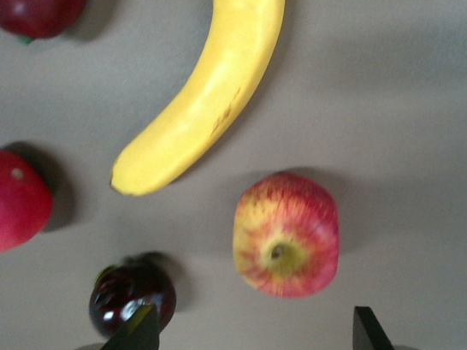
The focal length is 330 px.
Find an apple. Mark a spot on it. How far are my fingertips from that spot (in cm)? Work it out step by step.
Where the fingertips would meet: pixel (255, 324), depth ≈ 16.4 cm
Apple: pixel (286, 220), depth ≈ 17.9 cm
Forward = object depth - fingertip depth = 17.9 - 16.4 = 1.5 cm
Right of the fingertips ≈ 1.6 cm
Down from the fingertips ≈ -5.1 cm
Distance = sqrt(forward^2 + right^2 + down^2) = sqrt(1.5^2 + 1.6^2 + (-5.1)^2) = 5.6 cm
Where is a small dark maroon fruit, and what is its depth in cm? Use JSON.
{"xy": [135, 284], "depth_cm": 24.1}
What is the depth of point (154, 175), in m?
0.21
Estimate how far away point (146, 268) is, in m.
0.25
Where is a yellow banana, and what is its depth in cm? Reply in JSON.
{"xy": [223, 81], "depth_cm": 18.0}
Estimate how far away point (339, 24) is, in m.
0.20
